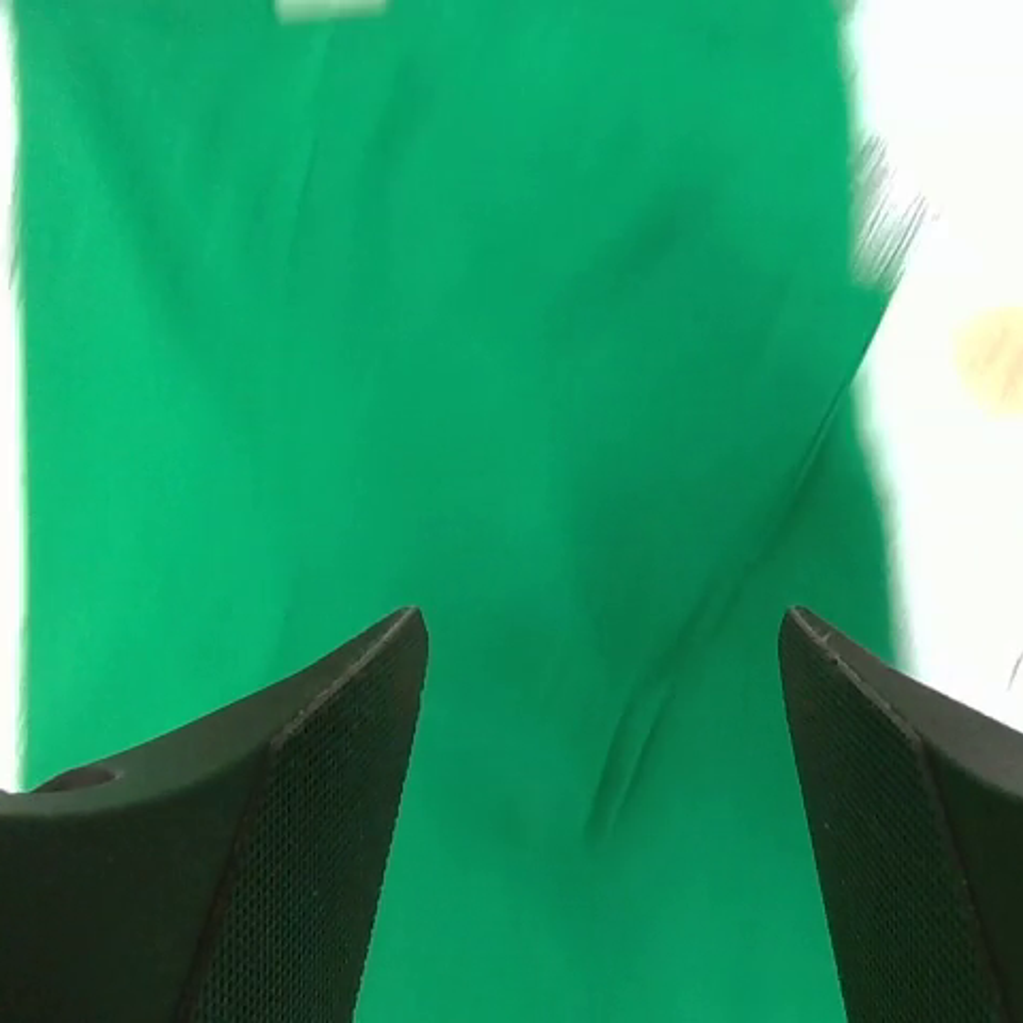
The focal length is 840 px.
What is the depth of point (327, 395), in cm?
23.1
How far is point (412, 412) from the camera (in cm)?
22.6
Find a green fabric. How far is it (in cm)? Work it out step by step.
Pixel: (444, 307)
Endpoints: (28, 511), (877, 511)
Size in pixels = 877 - 28 = 849 px
Physical size ≈ 24.3 cm
Distance from the camera = focal length * physical size / size in pixels = 840 * 24.3 / 849 = 24.0 cm
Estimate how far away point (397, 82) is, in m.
0.22
